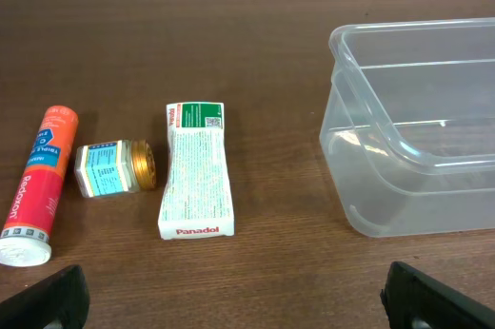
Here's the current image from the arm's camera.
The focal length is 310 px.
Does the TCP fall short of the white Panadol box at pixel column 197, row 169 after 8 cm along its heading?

yes

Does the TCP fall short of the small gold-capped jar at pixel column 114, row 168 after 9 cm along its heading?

yes

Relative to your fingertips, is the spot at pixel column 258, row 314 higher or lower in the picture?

lower

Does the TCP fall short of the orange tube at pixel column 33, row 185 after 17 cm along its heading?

no

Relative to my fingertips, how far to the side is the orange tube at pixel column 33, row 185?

left by 145 mm

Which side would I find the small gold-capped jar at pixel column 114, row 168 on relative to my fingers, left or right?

left

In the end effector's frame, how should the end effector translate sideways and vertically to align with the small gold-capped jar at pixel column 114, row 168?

left by 88 mm and down by 23 mm

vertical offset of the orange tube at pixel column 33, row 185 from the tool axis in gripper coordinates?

down by 33 mm

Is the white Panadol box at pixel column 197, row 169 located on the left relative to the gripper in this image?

yes

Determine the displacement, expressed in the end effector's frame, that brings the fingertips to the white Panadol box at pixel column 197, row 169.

left by 31 mm, down by 27 mm and forward by 136 mm

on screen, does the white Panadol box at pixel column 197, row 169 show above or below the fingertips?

above

